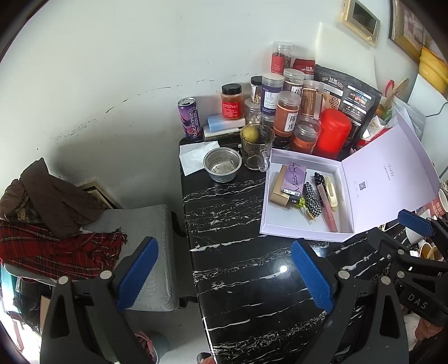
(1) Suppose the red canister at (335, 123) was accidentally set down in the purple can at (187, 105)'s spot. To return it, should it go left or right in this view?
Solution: right
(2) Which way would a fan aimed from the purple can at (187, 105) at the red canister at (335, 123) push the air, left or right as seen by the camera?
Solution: right
